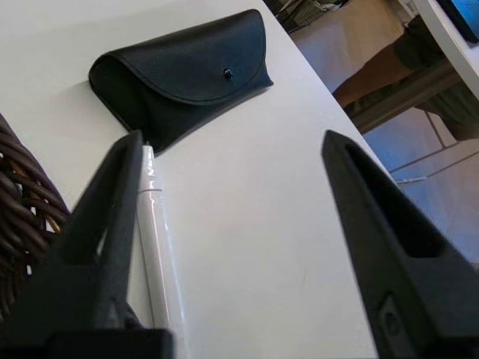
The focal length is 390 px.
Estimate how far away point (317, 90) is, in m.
0.424
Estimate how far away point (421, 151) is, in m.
2.283
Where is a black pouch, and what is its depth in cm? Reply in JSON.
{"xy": [185, 75], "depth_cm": 27.7}
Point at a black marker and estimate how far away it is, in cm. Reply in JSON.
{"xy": [156, 244], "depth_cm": 24.1}
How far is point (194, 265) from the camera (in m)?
0.249
